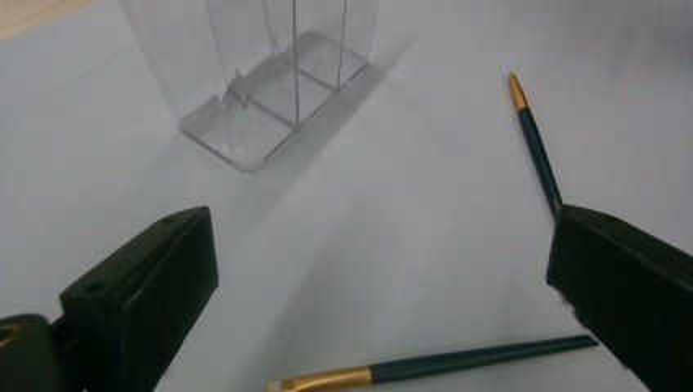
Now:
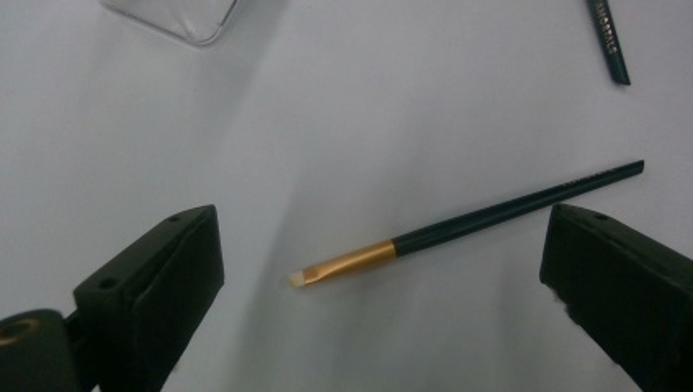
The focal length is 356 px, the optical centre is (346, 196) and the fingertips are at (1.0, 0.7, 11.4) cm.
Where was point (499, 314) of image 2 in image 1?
out of view
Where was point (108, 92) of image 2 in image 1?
[157, 190]
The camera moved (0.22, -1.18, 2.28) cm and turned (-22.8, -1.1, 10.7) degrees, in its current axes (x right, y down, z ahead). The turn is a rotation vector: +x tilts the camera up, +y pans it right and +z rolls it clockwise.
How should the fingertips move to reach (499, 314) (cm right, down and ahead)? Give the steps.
In image 1: out of view, so can't triangulate
Depth ~ 13.5 cm
Right of the camera = (x - centre x) * depth / focal length = (499 - 346) * 13.5 / 356 = 5.8 cm
Down from the camera = (y - centre y) * depth / focal length = (314 - 196) * 13.5 / 356 = 4.5 cm
Offset = (right, down, depth) - fingertips = (5.8, 4.5, 13.5) - (1.0, 0.7, 11.4) = (4.8, 3.8, 2.1) cm
If I closed now, would that point be between the fingertips? no
